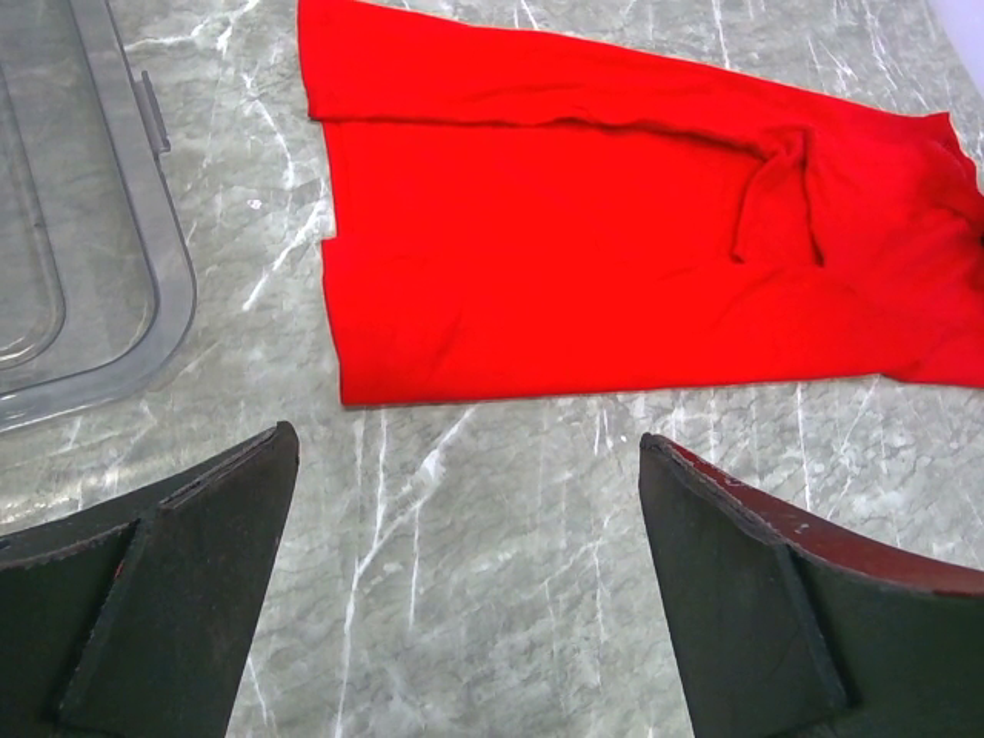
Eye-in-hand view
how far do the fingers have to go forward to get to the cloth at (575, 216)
Approx. 0.260 m
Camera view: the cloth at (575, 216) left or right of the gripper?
Right
